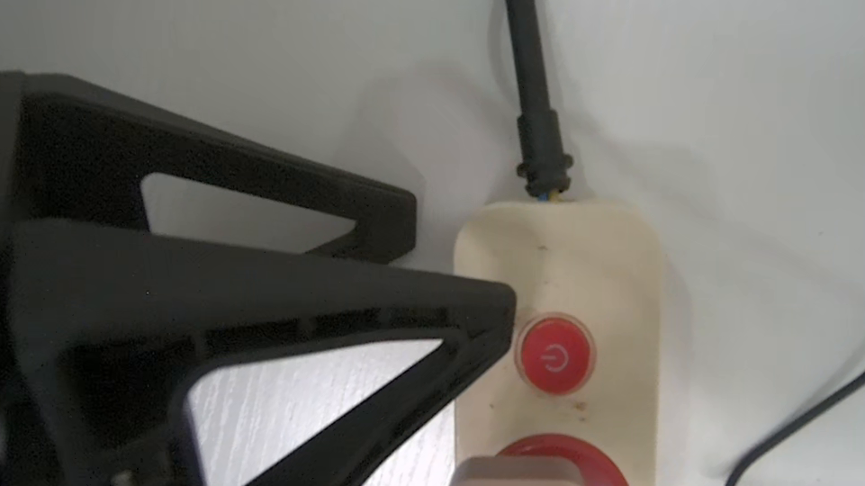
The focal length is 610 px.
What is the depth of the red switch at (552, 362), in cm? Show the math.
True span ≈ 1.6 cm
Edges: (541, 389), (572, 319)
Span in the image = √((572 - 541)² + (389 - 319)²) = 77 px
Depth = focal length · true span / span in the image = 610 · 1.6 / 77 = 12.7 cm
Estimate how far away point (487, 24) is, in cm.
15.7
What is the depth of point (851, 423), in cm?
16.2
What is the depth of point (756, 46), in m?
0.152
